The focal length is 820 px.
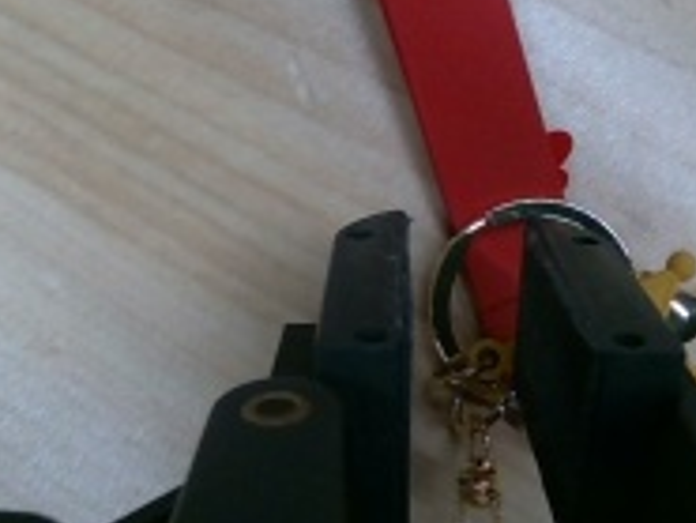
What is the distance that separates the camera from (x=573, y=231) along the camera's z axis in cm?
9.3

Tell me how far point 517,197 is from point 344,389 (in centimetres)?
3.7

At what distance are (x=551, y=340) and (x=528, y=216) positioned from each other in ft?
0.069

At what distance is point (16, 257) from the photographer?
4.49 inches

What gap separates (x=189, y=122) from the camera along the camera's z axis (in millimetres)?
116

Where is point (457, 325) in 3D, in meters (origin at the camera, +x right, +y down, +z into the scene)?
(0.014, 0.008, 0.101)

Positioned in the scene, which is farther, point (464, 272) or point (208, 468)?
point (464, 272)

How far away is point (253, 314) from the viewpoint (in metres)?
0.117

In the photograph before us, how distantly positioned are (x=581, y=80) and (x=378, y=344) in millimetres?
66

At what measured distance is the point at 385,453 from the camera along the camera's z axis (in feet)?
0.248

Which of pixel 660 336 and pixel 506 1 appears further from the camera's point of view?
pixel 506 1

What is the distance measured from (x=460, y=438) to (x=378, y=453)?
0.043 meters

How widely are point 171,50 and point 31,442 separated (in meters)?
0.057

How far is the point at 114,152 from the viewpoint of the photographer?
115mm

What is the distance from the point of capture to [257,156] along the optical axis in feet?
0.383

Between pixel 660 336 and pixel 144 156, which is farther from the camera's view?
pixel 144 156

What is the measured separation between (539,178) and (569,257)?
0.59 inches

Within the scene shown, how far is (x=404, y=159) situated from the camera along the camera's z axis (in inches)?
4.66

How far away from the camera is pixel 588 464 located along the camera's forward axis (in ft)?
0.243

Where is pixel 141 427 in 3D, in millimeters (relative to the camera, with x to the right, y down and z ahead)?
(-29, 23, 116)

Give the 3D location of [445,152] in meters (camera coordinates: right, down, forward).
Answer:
(0.012, -0.014, 0.103)
